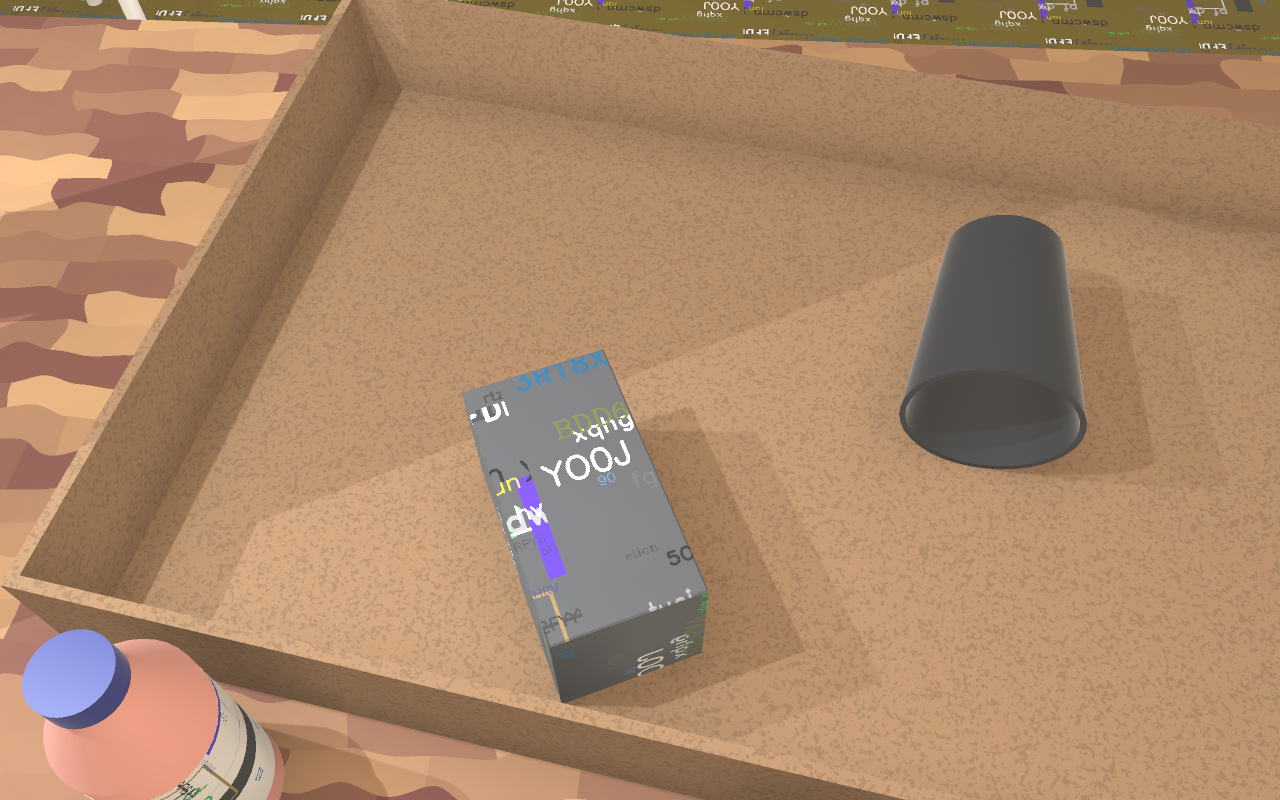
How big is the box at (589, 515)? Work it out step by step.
Physical span ≈ 14.7 cm
Endpoints: (540, 369), (643, 673)
Span in the image = sqrt((643 - 540)^2 + (673 - 369)^2) = 321 px
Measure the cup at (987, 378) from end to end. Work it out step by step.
Physical span ≈ 12.7 cm
Endpoints: (968, 223), (999, 468)
Span in the image = sqrt((999 - 968)^2 + (468 - 223)^2) = 247 px
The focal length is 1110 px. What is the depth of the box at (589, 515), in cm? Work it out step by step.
Depth = focal length * physical span / span in the image = 1110 * 14.7 / 321 = 50.8 cm
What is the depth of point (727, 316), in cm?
62.9
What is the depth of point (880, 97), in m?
0.644
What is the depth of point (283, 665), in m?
0.468
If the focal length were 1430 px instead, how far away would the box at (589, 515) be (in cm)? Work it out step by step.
Depth = focal length * physical span / span in the image = 1430 * 14.7 / 321 = 65.5 cm
